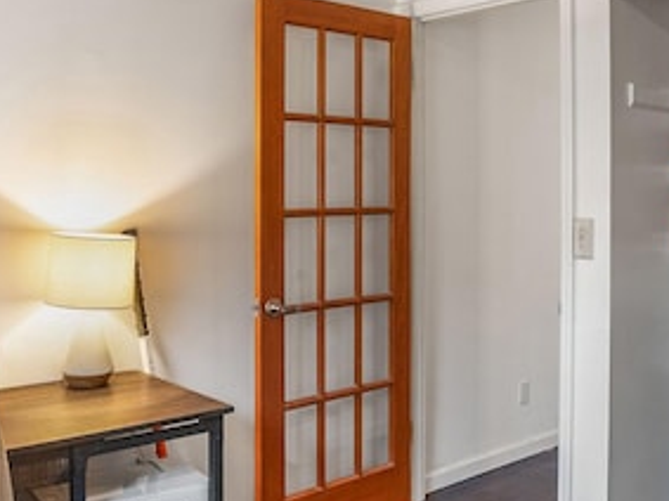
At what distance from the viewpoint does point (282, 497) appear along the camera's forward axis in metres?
3.17

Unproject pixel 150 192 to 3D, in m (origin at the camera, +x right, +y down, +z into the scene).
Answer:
(-0.61, -0.20, 2.91)

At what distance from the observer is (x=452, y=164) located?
12.6 ft

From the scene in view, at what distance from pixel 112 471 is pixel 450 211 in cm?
190

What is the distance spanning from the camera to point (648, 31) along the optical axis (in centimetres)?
299

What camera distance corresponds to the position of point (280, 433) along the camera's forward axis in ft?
10.4

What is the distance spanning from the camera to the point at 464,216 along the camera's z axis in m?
3.89

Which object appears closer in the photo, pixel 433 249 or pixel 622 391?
pixel 622 391

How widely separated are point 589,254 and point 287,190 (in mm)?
1131

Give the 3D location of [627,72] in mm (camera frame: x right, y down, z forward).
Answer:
(1023, -622, 2894)

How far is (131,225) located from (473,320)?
5.80 ft

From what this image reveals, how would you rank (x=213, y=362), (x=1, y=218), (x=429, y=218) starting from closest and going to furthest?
(x=1, y=218), (x=213, y=362), (x=429, y=218)

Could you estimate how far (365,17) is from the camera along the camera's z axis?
3.32 metres

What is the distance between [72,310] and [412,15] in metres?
1.84

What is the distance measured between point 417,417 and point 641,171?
4.65 feet

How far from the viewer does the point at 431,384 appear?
3802 millimetres

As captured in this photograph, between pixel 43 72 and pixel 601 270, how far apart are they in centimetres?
192

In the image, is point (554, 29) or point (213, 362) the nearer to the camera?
point (213, 362)

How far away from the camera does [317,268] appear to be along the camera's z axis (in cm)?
331

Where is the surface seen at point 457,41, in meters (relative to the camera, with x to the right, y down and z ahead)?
(0.56, -0.95, 3.80)

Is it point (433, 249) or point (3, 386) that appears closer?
point (3, 386)

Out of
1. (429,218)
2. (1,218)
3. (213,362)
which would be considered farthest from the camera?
(429,218)

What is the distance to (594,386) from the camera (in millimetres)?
2950
